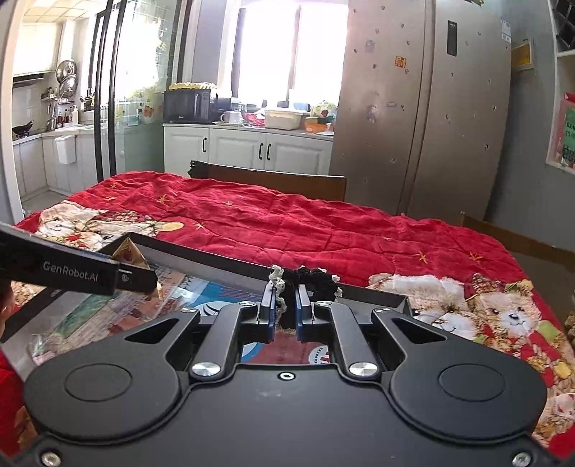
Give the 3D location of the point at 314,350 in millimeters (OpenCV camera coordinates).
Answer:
(24, 104, 207)

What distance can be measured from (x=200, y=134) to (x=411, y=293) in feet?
6.176

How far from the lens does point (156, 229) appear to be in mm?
383

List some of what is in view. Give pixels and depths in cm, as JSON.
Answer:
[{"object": "fridge", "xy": [424, 107], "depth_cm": 107.8}, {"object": "cone", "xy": [129, 253], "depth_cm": 18.5}]

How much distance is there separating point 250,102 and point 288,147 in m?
0.670

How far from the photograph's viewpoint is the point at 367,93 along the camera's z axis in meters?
1.134

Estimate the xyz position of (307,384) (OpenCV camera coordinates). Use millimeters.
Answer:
(5, 34, 50)

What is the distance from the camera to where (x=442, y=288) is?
0.295m

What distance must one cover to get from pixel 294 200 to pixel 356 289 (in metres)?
0.306

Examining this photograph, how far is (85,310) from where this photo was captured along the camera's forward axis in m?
0.201

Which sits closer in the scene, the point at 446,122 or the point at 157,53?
the point at 446,122

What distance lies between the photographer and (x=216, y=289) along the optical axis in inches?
10.41

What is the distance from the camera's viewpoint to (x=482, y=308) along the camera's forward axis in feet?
0.859

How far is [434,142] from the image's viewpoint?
1124 millimetres

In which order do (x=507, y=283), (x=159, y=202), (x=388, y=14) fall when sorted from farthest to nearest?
(x=388, y=14) > (x=159, y=202) > (x=507, y=283)

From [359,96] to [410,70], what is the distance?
0.980ft

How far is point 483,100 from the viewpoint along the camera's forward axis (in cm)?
95.6

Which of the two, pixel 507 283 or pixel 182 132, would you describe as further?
pixel 182 132
